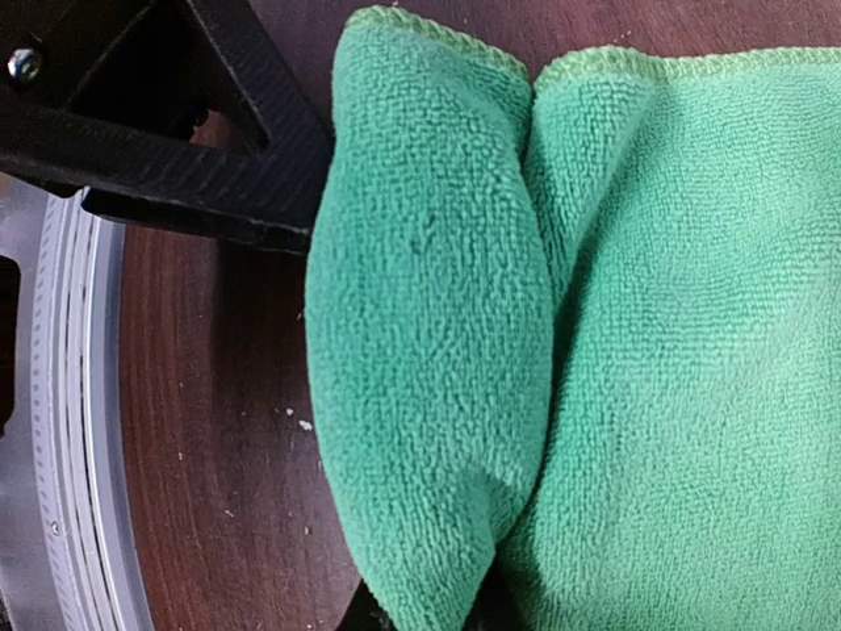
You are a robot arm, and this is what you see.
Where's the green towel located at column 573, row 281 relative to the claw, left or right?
Right for the green towel located at column 573, row 281.

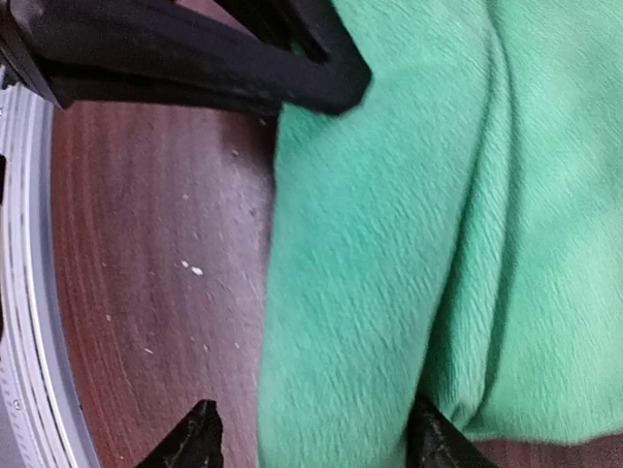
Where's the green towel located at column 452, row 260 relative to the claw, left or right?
Right for the green towel located at column 452, row 260.

